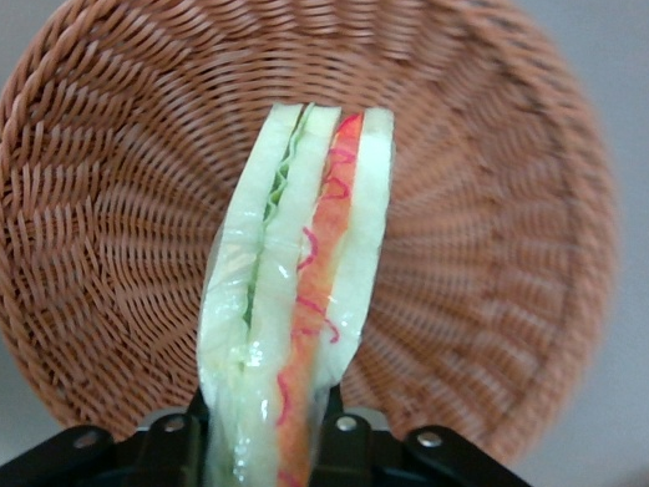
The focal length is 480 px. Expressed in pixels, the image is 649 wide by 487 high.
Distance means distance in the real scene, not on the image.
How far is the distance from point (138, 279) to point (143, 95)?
0.101 m

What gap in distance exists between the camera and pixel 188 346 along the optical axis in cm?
28.0

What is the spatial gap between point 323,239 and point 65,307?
0.591 feet

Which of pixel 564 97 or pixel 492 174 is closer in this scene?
pixel 564 97

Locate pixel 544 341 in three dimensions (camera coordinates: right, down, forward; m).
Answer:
(0.104, 0.047, 0.232)

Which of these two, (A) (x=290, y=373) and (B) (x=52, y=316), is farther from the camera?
(B) (x=52, y=316)

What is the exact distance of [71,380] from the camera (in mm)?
255

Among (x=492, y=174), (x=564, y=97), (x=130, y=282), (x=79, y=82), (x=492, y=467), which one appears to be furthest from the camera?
(x=130, y=282)

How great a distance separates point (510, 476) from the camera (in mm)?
100

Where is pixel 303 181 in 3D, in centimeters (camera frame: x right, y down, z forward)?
(-0.7, -2.0, 15.8)

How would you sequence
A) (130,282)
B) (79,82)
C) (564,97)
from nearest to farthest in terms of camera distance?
(564,97), (79,82), (130,282)

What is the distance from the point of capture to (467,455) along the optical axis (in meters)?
0.106

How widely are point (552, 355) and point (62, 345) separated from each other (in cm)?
24.7

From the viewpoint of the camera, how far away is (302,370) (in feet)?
0.432

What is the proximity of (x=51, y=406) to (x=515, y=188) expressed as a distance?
0.854ft

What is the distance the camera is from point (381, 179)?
16.1cm

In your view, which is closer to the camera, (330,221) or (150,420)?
(150,420)

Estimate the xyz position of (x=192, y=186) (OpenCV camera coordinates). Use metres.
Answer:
(-0.071, -0.031, 0.256)

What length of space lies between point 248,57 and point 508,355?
19.9 cm

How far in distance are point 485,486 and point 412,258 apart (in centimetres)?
17.0

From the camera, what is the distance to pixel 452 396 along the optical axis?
265mm

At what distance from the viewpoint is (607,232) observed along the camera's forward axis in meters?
0.206

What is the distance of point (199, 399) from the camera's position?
0.132 m
